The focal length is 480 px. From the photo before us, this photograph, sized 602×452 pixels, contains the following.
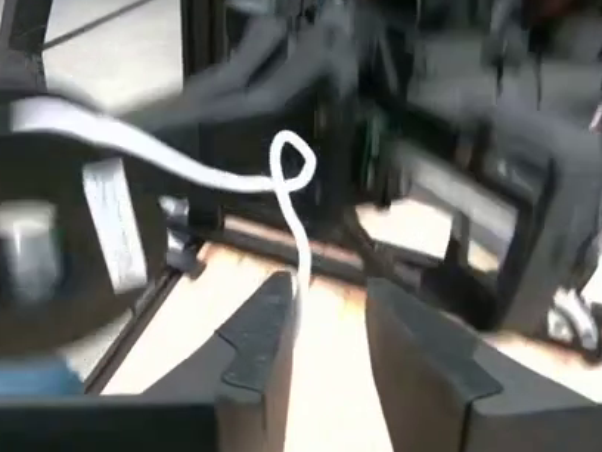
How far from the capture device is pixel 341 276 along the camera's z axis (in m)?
0.545

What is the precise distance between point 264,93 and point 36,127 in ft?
0.199

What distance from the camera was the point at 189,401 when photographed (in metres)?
0.035

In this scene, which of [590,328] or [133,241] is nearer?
[133,241]

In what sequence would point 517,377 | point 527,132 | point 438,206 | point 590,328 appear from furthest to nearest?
point 590,328, point 438,206, point 527,132, point 517,377

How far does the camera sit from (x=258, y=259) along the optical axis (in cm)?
56.3

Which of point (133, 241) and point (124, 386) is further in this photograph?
point (124, 386)

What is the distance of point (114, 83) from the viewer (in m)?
2.329

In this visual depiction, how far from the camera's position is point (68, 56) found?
8.204 feet

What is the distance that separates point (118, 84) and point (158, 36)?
660 mm

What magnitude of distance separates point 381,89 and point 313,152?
0.028 metres

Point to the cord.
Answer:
[288, 204]

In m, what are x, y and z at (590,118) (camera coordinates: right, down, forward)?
(0.115, -0.042, 0.190)

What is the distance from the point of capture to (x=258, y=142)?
0.459 feet

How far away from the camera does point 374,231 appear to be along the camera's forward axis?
2.038ft

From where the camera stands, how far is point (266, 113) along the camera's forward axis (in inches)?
5.25

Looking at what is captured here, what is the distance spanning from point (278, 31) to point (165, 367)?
0.371 metres

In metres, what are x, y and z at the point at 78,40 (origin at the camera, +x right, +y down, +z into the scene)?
(-1.279, -1.065, 2.667)
